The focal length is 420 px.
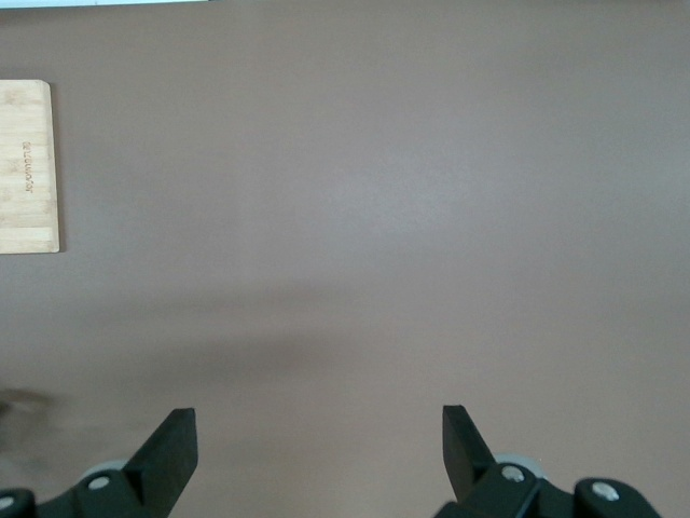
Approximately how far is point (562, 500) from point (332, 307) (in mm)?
519

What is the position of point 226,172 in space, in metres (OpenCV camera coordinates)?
(-0.174, -0.128, 0.600)

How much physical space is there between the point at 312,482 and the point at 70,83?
2.234ft

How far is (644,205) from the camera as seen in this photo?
61.6cm

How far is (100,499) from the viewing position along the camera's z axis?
0.097 m

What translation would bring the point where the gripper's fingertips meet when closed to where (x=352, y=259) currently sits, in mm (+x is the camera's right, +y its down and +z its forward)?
(17, -61, 447)

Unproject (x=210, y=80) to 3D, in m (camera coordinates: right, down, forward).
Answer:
(-0.196, -0.258, 0.593)

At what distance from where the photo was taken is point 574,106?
0.606 metres

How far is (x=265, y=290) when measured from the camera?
24.04 inches

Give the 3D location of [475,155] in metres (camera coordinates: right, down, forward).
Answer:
(0.187, -0.153, 0.607)

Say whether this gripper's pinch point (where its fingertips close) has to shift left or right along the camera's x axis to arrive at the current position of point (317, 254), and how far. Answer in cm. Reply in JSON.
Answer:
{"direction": "left", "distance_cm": 3.3}

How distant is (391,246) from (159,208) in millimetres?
342

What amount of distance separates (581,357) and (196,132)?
2.166ft

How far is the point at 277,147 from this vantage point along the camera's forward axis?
600 millimetres

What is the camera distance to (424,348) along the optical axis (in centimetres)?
62.1

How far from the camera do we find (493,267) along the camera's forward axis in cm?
61.6

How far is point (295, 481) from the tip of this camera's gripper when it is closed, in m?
0.543

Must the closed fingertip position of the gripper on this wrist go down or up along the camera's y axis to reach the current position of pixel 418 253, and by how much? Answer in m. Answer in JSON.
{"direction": "up", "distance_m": 0.071}

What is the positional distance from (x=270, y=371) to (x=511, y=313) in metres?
0.369

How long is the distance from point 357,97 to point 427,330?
354mm

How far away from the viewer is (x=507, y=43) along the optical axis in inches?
23.58

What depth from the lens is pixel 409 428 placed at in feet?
2.057
